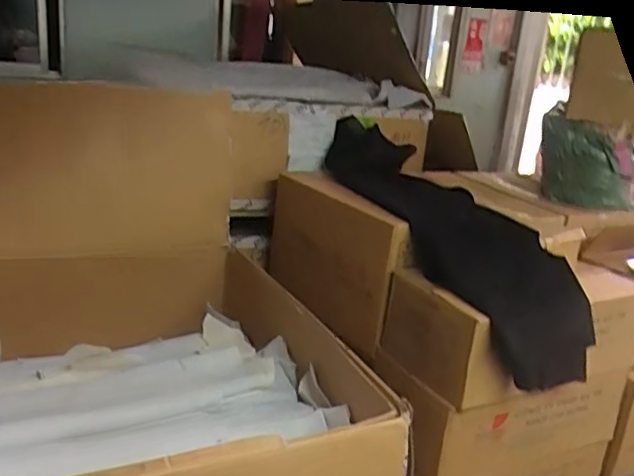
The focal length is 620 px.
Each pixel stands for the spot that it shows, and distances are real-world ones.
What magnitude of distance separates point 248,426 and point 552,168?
151.2 centimetres

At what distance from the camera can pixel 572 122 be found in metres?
2.171

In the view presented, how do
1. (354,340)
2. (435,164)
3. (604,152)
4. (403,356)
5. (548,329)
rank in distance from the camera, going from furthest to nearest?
(435,164) > (604,152) > (354,340) > (403,356) > (548,329)

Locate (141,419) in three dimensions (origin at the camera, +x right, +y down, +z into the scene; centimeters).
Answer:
(-40.4, 41.7, 141.9)

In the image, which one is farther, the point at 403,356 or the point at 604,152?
the point at 604,152

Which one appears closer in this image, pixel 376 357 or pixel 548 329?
pixel 548 329

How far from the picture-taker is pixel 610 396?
1785 mm

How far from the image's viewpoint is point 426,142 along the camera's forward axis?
247.7 centimetres

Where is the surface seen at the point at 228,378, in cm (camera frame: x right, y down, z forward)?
(-22.9, 36.6, 160.6)

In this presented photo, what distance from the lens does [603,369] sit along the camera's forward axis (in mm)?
1751

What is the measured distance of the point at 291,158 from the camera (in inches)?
87.08

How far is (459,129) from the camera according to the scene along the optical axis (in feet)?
8.186

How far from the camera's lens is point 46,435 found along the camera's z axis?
1257mm

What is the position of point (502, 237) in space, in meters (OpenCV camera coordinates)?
(0.517, -0.001, 1.716)

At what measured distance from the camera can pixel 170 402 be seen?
1.483 metres

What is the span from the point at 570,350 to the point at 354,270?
0.593m

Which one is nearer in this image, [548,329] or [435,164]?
[548,329]

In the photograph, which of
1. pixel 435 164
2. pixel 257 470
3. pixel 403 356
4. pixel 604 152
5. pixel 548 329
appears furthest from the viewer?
pixel 435 164

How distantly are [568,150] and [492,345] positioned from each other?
1060 millimetres

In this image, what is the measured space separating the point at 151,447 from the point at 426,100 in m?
1.646

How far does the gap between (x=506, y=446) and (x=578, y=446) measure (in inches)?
10.79

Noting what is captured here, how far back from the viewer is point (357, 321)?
1.804 meters

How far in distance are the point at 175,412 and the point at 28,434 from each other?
328 mm
